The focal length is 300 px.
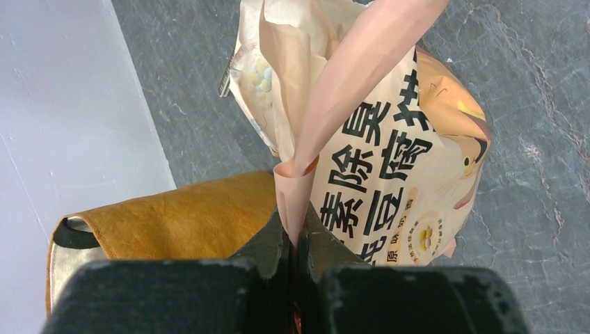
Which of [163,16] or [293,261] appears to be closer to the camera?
[293,261]

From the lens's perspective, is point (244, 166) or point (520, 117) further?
point (244, 166)

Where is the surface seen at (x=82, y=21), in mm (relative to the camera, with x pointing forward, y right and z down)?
(573, -419, -283)

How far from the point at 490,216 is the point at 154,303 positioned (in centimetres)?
33.0

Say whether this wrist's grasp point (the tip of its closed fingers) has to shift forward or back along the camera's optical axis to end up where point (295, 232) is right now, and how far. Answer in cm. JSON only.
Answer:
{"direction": "back", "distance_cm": 5.0}

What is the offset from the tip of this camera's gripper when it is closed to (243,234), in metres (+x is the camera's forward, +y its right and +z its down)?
(0.087, -0.043, 0.034)

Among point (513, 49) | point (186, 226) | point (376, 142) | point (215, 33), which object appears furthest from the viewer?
point (215, 33)

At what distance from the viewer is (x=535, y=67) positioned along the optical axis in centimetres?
23.8

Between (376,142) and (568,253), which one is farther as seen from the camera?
(568,253)

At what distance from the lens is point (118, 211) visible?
0.192 metres

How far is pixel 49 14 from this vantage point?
1.760 feet

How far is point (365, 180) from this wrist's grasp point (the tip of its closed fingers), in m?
0.039

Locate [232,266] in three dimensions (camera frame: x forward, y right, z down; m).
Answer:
(0.034, -0.008, 0.011)

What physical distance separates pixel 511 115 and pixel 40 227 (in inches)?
26.88

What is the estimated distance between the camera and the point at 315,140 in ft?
0.311

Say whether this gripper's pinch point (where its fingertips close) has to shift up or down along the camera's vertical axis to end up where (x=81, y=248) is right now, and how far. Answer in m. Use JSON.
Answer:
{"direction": "down", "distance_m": 0.039}

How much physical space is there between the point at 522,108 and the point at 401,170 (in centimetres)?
16.8

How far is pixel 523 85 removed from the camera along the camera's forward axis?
24.6 cm

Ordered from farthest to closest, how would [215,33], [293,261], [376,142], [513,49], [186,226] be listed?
[215,33] → [513,49] → [186,226] → [376,142] → [293,261]

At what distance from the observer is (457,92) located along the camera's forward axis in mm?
211

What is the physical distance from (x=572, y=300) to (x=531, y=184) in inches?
4.49

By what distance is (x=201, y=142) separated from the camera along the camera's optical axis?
0.551m

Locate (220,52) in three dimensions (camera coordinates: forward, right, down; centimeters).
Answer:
(45.2, -12.0, -17.4)

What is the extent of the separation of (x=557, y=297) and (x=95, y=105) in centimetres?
74.3

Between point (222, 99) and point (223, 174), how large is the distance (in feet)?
0.440

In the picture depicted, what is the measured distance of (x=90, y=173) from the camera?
0.561m

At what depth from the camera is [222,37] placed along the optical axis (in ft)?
1.439
